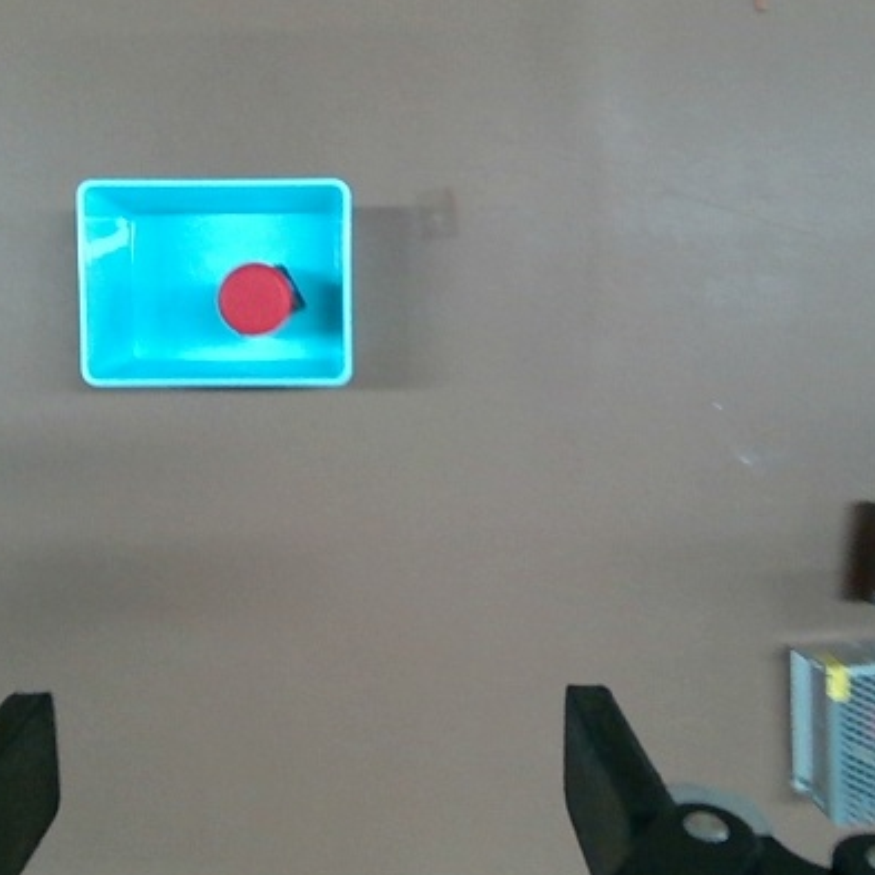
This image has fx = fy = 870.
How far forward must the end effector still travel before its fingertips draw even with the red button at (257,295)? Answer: 11.6 in
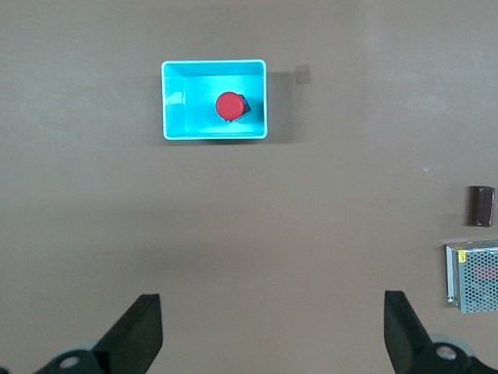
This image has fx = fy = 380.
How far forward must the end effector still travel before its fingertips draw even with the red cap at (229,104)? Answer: 14.2 in
